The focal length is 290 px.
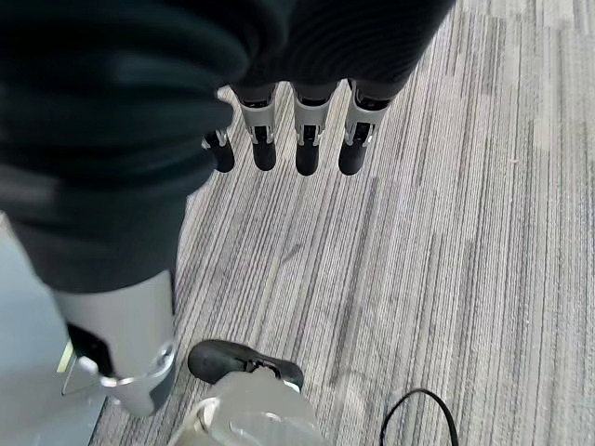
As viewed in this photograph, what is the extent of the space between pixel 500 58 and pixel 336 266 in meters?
0.54

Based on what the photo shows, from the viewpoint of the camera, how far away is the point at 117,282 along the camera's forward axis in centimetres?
6.2

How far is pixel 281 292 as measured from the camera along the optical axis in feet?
1.62

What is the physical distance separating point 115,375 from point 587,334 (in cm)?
64.6

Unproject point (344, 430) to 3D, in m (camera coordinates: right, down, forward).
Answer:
(0.092, 0.287, 0.437)

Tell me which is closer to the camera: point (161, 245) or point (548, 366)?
point (161, 245)

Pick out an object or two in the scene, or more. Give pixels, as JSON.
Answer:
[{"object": "striped carpet floor", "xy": [446, 232]}]

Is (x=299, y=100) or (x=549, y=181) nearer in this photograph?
(x=299, y=100)

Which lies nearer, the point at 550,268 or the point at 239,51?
the point at 239,51

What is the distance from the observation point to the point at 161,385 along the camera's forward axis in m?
0.10

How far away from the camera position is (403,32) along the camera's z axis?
0.07 metres

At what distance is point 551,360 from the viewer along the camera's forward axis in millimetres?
444

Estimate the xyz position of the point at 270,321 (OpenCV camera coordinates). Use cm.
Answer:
(-2.1, 13.8, 48.4)

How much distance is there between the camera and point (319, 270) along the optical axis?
501mm

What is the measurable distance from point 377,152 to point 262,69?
20.49 inches

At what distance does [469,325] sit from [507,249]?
146mm

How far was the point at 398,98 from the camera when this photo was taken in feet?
1.90

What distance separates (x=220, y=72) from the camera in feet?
0.20
